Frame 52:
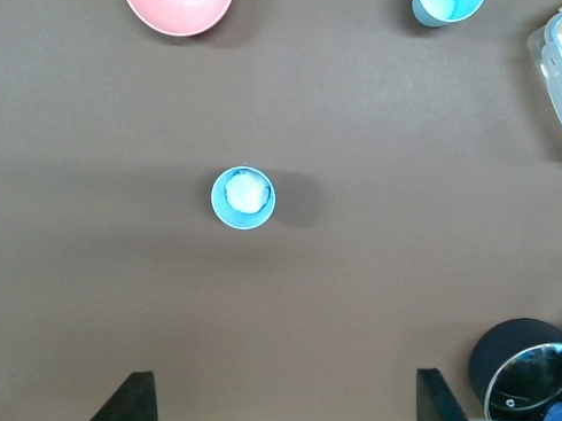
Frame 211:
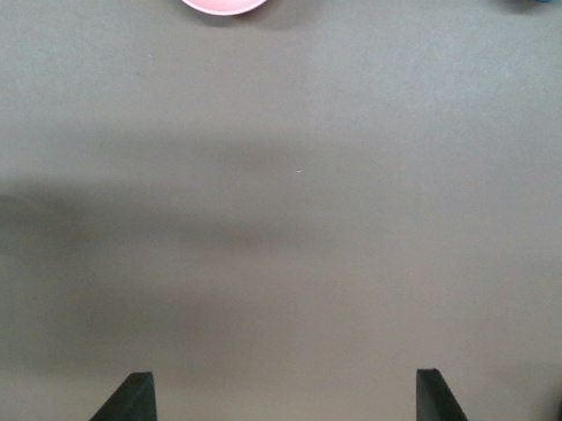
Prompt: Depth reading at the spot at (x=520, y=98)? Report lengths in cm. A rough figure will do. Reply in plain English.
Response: The depth is 45 cm.

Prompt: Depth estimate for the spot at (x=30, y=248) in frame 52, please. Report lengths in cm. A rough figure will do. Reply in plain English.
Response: Roughly 66 cm.

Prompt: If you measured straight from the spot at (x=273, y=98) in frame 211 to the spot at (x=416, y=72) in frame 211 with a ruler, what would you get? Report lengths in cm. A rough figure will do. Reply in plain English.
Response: Estimated: 15 cm.

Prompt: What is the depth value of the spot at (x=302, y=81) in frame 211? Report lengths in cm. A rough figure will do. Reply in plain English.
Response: 47 cm, roughly.

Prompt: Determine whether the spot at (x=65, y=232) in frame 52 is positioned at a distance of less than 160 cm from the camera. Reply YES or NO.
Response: YES.

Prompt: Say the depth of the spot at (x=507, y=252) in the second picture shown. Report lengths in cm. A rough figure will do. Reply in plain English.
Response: 49 cm or so.

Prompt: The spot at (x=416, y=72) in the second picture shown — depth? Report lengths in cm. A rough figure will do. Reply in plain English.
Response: It's roughly 45 cm from the lens.

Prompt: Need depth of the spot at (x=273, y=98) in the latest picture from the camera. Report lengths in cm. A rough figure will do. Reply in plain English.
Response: 48 cm from the camera.

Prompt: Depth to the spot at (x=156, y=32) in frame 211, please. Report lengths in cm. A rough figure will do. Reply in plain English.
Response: It's roughly 48 cm from the lens.

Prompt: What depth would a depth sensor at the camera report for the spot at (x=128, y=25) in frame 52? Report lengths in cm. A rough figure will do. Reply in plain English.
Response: Approximately 59 cm.

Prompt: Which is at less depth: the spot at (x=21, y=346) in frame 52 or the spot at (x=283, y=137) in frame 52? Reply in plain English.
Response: The spot at (x=283, y=137) in frame 52 is the nearer one.

